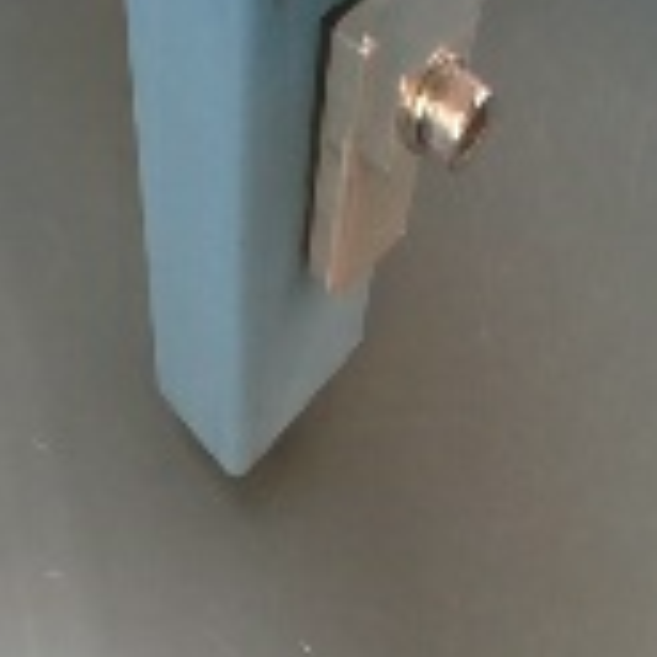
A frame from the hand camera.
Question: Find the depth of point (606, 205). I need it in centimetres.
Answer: 24 centimetres.

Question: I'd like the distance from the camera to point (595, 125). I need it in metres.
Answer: 0.25 metres.

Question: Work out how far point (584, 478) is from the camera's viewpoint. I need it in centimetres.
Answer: 20 centimetres.

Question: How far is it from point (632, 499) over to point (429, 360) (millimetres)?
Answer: 51 millimetres.

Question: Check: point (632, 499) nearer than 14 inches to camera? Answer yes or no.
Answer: Yes.

